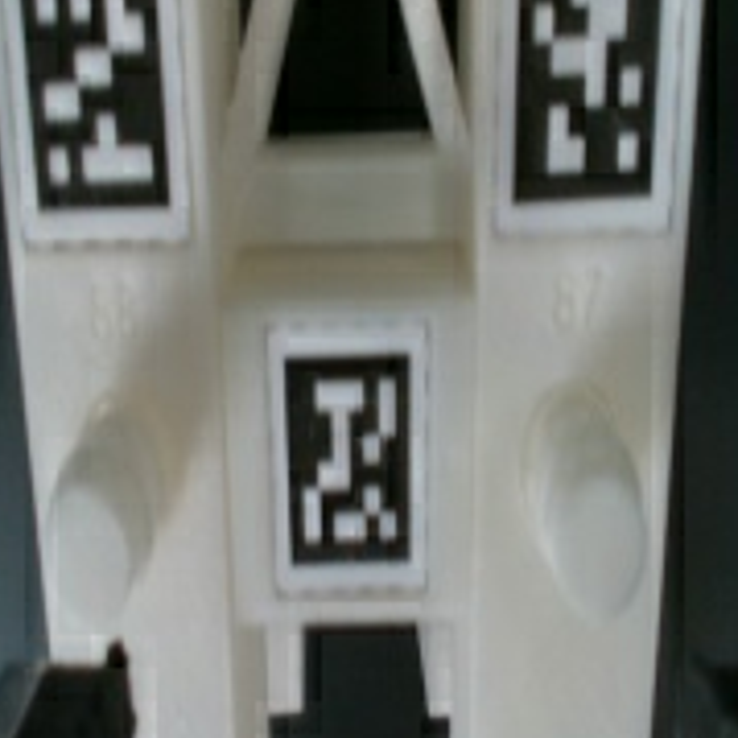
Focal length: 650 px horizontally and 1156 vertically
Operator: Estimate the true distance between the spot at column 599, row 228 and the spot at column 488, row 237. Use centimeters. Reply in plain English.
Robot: It comes to 1.5 cm.
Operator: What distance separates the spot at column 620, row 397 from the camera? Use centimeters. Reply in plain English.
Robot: Its depth is about 9.5 cm.
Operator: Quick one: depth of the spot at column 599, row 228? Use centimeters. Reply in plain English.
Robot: Close to 9.1 cm.
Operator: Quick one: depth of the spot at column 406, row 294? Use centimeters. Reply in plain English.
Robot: I'd estimate 9.5 cm.
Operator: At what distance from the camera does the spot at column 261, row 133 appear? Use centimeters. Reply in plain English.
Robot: Its depth is about 9.9 cm.
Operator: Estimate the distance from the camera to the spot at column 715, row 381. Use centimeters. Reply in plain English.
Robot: I'd estimate 20.7 cm.
